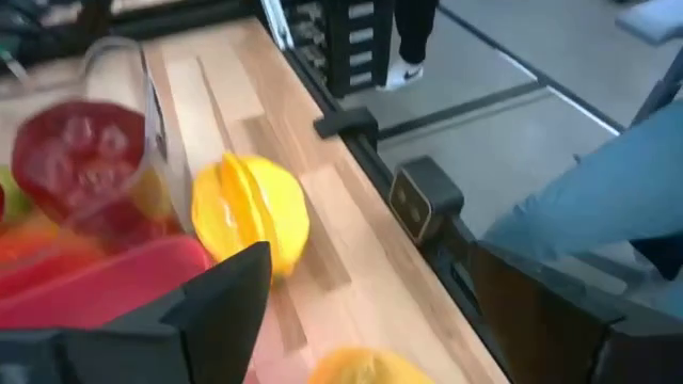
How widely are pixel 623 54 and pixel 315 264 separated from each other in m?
2.447

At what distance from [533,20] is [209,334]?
273.9cm

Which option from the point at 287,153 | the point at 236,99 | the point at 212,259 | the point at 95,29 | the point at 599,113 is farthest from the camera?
the point at 599,113

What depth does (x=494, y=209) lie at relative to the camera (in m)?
1.272

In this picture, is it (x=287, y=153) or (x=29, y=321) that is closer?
(x=29, y=321)

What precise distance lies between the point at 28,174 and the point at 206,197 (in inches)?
3.47

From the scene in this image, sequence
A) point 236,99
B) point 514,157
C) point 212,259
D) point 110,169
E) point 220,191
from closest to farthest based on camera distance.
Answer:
1. point 110,169
2. point 212,259
3. point 220,191
4. point 236,99
5. point 514,157

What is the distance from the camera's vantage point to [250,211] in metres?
0.212

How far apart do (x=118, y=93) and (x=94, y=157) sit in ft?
0.911

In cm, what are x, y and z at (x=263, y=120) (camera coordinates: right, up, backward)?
(-8.3, 7.8, -35.5)

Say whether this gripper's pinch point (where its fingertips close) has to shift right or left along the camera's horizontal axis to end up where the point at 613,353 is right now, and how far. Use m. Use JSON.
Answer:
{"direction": "right", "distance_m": 0.035}

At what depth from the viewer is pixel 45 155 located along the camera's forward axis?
0.550ft

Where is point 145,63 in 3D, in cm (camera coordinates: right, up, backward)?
(-24.2, 16.1, -41.9)

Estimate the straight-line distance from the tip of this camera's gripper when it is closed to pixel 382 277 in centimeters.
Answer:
13.7

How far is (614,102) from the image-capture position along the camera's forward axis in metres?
1.658

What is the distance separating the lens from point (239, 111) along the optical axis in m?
0.366

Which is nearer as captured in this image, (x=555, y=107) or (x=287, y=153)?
(x=287, y=153)

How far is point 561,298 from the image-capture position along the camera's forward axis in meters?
0.069

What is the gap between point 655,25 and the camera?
50.0cm

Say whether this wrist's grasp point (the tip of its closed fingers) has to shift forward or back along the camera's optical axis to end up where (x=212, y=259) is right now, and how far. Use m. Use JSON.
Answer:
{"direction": "forward", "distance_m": 0.088}

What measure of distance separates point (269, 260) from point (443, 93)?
5.906 ft

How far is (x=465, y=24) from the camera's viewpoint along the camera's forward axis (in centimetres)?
221.6

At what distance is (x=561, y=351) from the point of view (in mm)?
69

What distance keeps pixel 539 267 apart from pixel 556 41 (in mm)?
2485

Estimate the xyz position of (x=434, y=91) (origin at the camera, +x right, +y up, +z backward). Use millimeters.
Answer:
(464, 530, -1755)

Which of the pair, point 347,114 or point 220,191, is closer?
point 220,191

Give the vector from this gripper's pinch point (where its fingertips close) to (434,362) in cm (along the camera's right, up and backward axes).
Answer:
(4.4, -8.0, -9.5)
